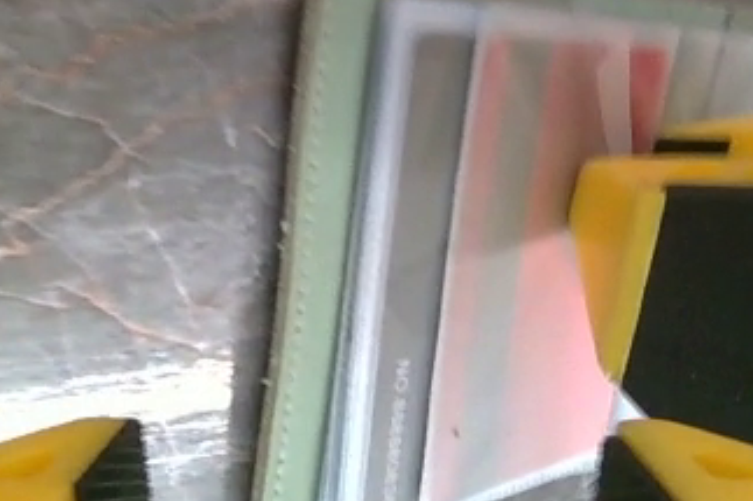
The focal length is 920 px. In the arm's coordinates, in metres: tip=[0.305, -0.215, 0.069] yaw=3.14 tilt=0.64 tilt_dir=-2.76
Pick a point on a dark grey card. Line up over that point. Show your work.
Dark grey card: pixel (434, 262)
Going straight down, the gripper lands at: (156, 279)
Gap right in the picture ≈ 0.045 m
Gap up in the picture ≈ -0.004 m
Picture right, in the arm's axes = (cos(yaw), sin(yaw)) = (cos(3.14), sin(3.14)) = (-1.000, 0.002)
Picture up, in the arm's axes = (-sin(yaw), cos(yaw)) = (-0.002, -1.000)
Move = gap right × picture right + gap up × picture up = 0.045 × (-1.000, 0.002) + (-0.004) × (-0.002, -1.000) = (-0.045, 0.004) m
New position = tip + move = (0.305, -0.215) + (-0.045, 0.004) = (0.260, -0.211) m
Length of the move = √((-0.045)² + 0.004²) = 0.045 m
Lined up before moving (within 0.02 m)? 0.045 ≥ 0.02, so no
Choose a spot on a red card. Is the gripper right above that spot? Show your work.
Red card: pixel (539, 262)
Going straight down, the gripper lands at: (156, 279)
Gap right in the picture ≈ 0.070 m
Gap up in the picture ≈ -0.010 m
Picture right, in the arm's axes = (cos(yaw), sin(yaw)) = (cos(3.14), sin(3.14)) = (-1.000, 0.002)
Picture up, in the arm's axes = (-sin(yaw), cos(yaw)) = (-0.002, -1.000)
Move = gap right × picture right + gap up × picture up = 0.070 × (-1.000, 0.002) + (-0.010) × (-0.002, -1.000) = (-0.070, 0.010) m
New position = tip + move = (0.305, -0.215) + (-0.070, 0.010) = (0.235, -0.205) m
Length of the move = √((-0.070)² + 0.010²) = 0.071 m
Lined up (within 0.02 m)? 0.071 ≥ 0.02, so no
